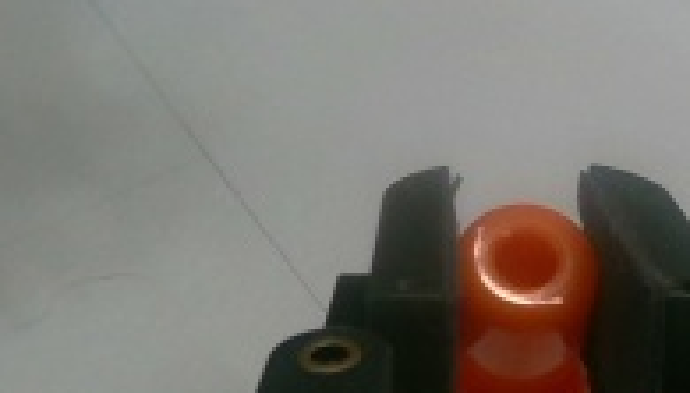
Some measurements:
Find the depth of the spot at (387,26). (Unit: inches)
approximately 12.6 in

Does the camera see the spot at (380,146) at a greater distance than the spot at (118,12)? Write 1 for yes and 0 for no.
0

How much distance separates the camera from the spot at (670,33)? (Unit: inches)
approximately 11.4 in

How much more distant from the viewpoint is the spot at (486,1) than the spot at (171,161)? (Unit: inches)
approximately 1.9 in

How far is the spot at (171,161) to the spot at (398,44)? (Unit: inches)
approximately 4.0 in

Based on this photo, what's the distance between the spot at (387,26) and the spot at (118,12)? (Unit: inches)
approximately 4.8 in

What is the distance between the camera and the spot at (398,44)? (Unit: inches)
approximately 12.2 in

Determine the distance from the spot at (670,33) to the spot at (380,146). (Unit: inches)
approximately 5.1 in

